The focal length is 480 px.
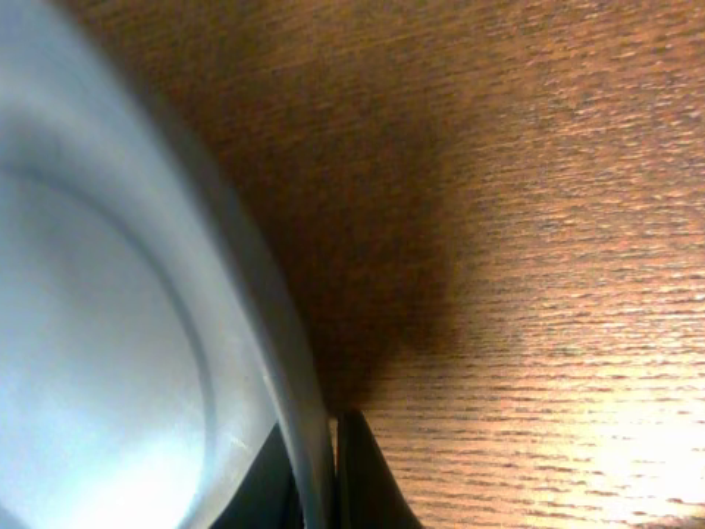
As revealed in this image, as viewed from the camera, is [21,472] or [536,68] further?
[21,472]

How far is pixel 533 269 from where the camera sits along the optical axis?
9.0cm

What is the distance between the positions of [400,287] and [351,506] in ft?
0.14

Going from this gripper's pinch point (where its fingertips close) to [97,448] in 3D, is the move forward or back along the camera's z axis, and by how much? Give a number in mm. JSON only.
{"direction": "forward", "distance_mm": 29}

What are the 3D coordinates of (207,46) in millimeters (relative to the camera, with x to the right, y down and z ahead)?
(-30, -45, 95)

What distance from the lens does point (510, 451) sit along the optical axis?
97 millimetres

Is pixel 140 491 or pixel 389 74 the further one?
pixel 140 491

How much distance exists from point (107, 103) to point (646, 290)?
11.3 centimetres

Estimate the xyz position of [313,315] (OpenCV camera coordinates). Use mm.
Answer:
(-8, 11, 101)

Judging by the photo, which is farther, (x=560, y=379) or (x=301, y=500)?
(x=560, y=379)

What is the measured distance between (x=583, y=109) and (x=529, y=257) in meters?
0.03

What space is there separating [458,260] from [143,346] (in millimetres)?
77

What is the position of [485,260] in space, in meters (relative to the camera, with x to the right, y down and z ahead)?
(0.025, -0.001, 0.092)

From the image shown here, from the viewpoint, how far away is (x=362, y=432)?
82 millimetres

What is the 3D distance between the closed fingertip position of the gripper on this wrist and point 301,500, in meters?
0.03

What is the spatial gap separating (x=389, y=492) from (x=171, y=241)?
70mm

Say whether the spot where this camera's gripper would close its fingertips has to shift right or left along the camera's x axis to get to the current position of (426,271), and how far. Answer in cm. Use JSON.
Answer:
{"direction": "right", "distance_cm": 2.3}

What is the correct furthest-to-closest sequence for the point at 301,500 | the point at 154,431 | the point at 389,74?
the point at 154,431 → the point at 389,74 → the point at 301,500

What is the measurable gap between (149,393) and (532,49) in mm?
112

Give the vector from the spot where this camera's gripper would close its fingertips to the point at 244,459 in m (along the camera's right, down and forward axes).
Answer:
(-0.017, 0.012, 0.018)

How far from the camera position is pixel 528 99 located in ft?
0.28

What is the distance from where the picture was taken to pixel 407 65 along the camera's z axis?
0.289 ft

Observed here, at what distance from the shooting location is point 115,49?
0.10 metres

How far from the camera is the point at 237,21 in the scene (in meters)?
0.09

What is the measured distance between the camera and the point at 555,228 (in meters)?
0.09

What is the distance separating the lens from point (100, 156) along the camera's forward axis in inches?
4.03

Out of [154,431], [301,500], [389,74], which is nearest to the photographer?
[301,500]
